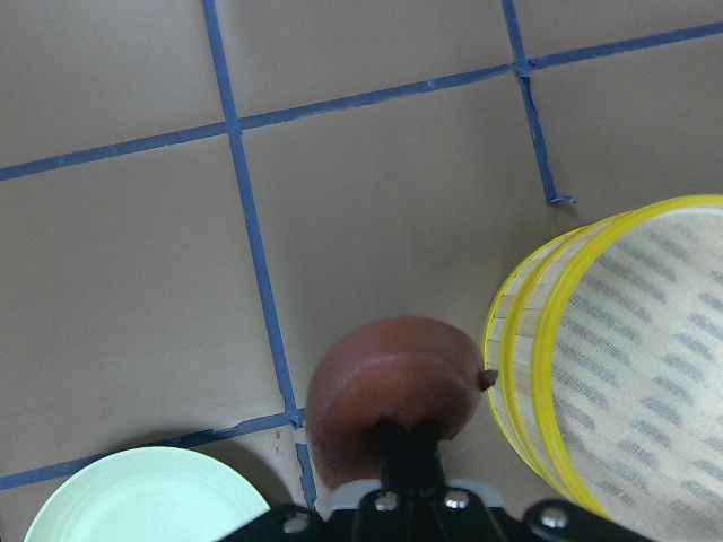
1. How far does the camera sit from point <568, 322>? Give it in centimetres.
Around 34.5cm.
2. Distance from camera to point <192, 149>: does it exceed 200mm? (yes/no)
yes
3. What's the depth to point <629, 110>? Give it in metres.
Estimated at 0.448m.
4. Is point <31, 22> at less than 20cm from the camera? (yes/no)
no
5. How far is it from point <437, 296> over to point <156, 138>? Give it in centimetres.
Estimated: 26.8cm.
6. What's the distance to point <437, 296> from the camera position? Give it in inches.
Around 17.1in.
